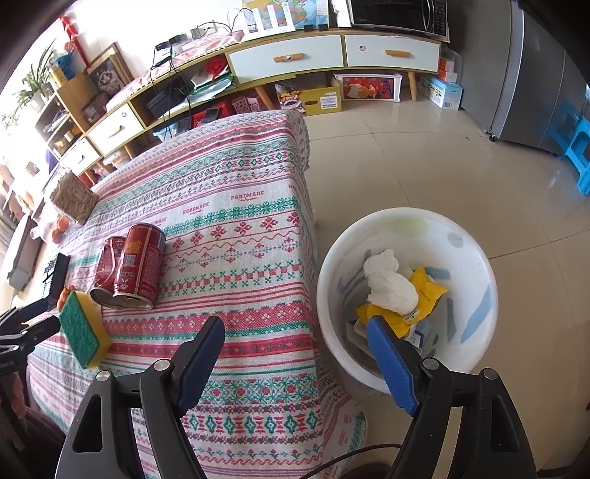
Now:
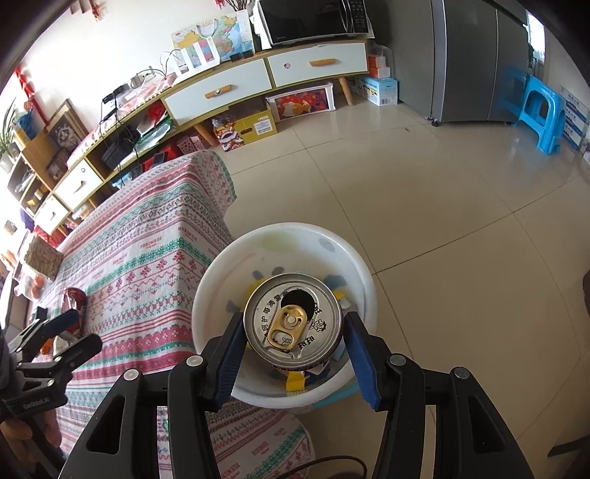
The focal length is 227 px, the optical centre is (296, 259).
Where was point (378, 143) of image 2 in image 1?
[441, 145]
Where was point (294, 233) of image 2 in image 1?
[428, 222]
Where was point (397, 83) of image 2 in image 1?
[462, 90]
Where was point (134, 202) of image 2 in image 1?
[211, 147]
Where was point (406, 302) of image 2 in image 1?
hidden
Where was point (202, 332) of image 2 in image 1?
[327, 313]
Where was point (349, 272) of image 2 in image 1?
[468, 270]
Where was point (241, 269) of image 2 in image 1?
[362, 246]
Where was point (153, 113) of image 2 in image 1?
[212, 67]
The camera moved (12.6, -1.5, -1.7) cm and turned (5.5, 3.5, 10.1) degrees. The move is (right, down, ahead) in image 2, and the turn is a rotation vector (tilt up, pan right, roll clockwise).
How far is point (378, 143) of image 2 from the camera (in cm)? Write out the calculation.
In image 1: (441, 145)
Lens distortion: too large to triangulate
Depth by eye ≈ 77.9 cm
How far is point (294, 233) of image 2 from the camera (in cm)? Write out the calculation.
In image 1: (428, 222)
Lens distortion: too large to triangulate
Depth by eye ≈ 24.9 cm
